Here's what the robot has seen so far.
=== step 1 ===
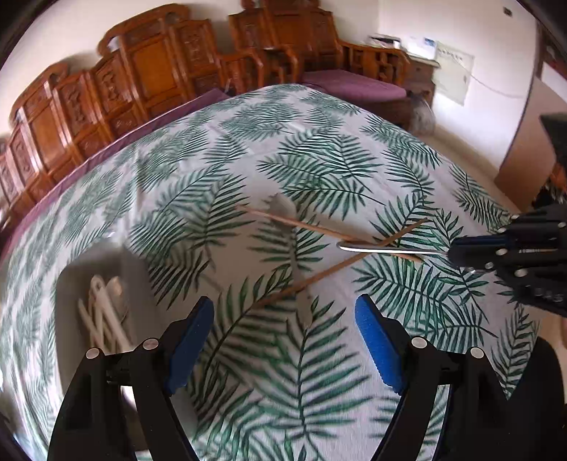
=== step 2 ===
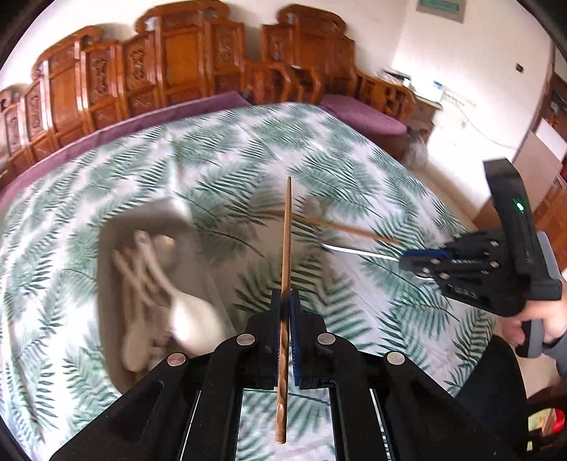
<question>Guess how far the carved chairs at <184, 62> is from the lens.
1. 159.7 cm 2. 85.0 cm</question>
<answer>2.</answer>
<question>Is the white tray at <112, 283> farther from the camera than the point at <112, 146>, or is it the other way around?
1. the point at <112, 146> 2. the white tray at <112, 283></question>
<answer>1.</answer>
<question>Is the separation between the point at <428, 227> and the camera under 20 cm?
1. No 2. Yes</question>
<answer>1.</answer>
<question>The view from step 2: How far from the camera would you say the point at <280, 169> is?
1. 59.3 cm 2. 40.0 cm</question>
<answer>2.</answer>
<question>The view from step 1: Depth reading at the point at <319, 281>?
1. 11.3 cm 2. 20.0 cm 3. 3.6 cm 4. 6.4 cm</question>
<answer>2.</answer>
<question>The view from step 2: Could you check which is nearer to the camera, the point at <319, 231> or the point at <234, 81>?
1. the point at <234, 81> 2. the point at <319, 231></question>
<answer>2.</answer>
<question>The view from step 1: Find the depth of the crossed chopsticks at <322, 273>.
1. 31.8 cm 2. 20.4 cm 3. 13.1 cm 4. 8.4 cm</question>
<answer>2.</answer>
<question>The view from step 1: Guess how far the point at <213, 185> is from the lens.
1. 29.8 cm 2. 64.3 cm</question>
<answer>1.</answer>
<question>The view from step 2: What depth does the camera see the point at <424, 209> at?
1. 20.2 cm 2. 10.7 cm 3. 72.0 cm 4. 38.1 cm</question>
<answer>4.</answer>
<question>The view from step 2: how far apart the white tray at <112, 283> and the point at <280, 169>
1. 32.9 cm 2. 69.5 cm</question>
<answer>1.</answer>
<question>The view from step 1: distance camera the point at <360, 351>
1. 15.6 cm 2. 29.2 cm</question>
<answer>1.</answer>
